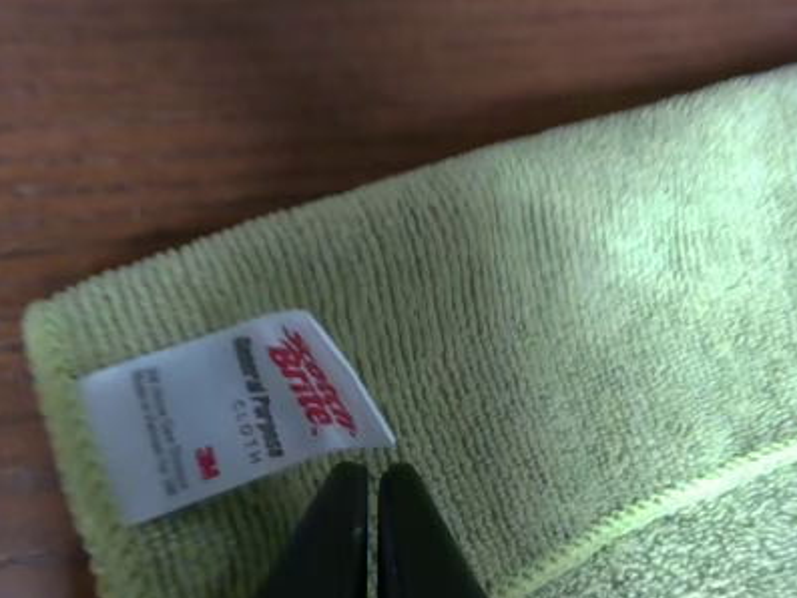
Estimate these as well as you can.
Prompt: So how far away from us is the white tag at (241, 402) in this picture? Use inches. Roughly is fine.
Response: I'd estimate 4 inches.

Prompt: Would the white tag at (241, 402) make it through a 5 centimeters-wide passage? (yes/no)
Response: Yes

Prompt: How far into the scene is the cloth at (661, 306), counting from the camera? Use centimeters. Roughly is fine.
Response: Depth: 13 centimeters.

